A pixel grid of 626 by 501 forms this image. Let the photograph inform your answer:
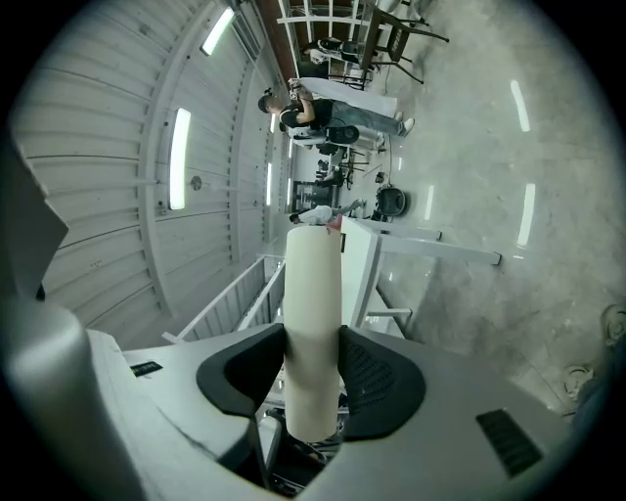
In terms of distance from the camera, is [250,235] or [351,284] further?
[250,235]

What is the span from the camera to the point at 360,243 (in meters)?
0.513

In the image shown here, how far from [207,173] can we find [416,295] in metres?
3.247

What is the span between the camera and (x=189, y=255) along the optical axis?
1.860 meters

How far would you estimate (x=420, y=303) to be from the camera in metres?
1.034

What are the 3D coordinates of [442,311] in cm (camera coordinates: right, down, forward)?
(88.2, 42.4, 78.5)

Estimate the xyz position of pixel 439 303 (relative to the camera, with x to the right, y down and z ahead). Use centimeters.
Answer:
(88.7, 38.1, 82.8)

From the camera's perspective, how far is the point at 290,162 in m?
4.989

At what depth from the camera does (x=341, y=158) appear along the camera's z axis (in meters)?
2.906

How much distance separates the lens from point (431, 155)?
3.005 ft

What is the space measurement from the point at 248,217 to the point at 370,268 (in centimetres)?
387.9

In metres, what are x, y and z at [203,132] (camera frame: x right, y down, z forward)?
(-1.718, -1.836, 1.636)

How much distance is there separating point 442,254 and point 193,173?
2.814 m

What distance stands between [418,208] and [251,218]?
3.846m

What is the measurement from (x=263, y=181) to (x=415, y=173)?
4248 mm

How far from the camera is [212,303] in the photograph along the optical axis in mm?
1173

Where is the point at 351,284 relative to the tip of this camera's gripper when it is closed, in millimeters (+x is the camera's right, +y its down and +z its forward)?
(157, 83, 463)

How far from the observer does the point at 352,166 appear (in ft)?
10.597

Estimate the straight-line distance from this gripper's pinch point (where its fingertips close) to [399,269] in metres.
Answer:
1.598

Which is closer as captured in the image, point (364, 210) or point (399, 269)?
point (399, 269)

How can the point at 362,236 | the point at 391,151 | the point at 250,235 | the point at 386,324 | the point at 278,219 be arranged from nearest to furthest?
the point at 362,236 → the point at 386,324 → the point at 391,151 → the point at 250,235 → the point at 278,219

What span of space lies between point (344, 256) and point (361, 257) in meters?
0.289

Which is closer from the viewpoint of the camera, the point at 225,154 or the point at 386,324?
the point at 386,324

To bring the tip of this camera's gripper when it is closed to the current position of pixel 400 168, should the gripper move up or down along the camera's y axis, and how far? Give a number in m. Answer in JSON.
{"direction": "up", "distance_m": 0.990}

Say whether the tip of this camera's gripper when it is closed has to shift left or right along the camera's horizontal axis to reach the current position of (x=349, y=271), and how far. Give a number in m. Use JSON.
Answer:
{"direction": "right", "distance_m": 0.163}

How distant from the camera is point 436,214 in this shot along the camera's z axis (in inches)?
36.59

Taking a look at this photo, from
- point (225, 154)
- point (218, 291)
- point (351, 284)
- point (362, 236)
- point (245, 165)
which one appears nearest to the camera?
point (362, 236)
